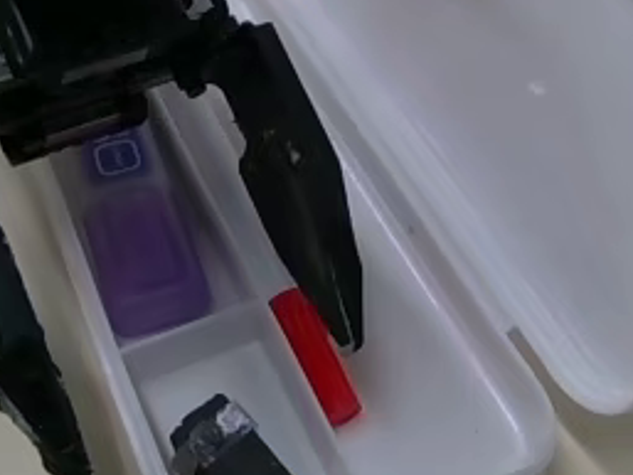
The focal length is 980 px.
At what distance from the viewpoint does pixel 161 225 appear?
256 millimetres

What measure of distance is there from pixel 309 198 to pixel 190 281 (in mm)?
42

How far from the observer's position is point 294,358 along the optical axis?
247 mm

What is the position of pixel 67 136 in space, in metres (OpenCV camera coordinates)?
(-0.060, -0.024, 0.230)

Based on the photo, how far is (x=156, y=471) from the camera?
224mm

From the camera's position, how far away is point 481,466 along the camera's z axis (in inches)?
9.57

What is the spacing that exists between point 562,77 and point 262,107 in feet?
0.252

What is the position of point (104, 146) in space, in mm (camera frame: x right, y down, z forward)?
(-59, -25, 265)

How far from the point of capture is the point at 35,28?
18.9cm

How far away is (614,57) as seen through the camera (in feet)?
0.755

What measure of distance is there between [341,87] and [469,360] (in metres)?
0.092

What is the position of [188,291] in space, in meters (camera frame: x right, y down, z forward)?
(-0.033, 0.013, 0.249)

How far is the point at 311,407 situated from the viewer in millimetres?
243

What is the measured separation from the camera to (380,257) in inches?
10.57

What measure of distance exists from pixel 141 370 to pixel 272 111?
7.1 centimetres

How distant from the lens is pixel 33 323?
0.198 m

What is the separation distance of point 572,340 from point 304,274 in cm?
6.9

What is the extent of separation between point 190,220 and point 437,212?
67 millimetres
